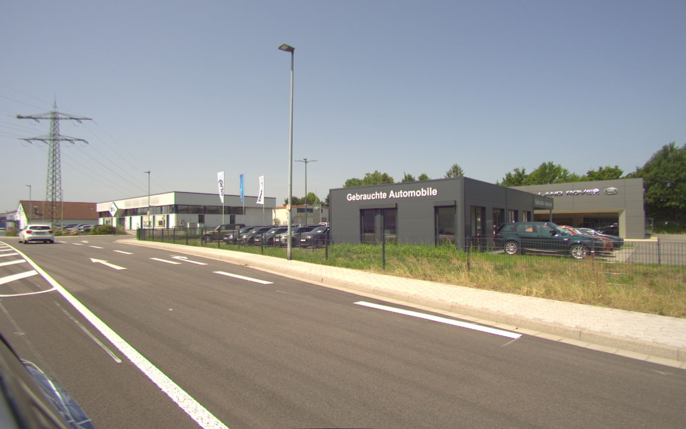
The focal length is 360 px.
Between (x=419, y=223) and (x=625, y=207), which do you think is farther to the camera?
(x=625, y=207)

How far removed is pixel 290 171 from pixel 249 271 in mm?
4000

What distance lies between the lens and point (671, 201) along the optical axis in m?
64.3

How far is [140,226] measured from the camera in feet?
235

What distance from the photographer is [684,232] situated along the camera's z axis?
65588 mm

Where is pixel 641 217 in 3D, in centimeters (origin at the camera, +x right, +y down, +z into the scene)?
(3251, 46, 3819)

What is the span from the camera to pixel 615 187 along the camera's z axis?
3971cm

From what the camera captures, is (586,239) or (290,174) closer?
(290,174)

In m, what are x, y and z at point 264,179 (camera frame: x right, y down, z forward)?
(-9.75, -4.33, 47.27)

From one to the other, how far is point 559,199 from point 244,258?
4121 cm

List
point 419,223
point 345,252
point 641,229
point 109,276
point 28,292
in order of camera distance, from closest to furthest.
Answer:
point 28,292 → point 109,276 → point 419,223 → point 345,252 → point 641,229

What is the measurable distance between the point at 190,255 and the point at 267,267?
8.18 m

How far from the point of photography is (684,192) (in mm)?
63254

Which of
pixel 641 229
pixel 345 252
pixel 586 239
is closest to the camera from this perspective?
pixel 586 239

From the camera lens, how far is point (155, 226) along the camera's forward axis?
66.4 metres

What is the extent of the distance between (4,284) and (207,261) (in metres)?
8.25

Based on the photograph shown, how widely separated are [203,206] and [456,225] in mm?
54805

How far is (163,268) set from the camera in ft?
43.9

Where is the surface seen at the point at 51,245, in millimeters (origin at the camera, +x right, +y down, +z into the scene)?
(-20598, 2239, 25693)

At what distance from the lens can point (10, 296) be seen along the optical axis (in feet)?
25.2

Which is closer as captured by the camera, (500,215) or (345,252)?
(345,252)

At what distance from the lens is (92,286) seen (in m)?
9.03

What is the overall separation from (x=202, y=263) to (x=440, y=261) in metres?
11.3
